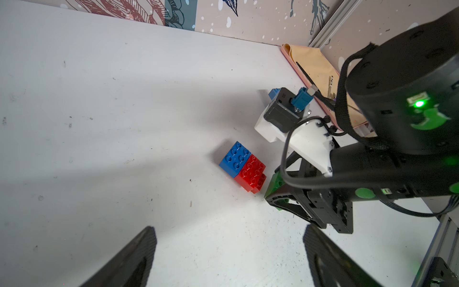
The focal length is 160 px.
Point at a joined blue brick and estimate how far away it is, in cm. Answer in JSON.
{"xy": [233, 162], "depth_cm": 26.1}
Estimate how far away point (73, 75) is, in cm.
26.4
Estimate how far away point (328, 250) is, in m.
0.07
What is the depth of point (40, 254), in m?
0.16
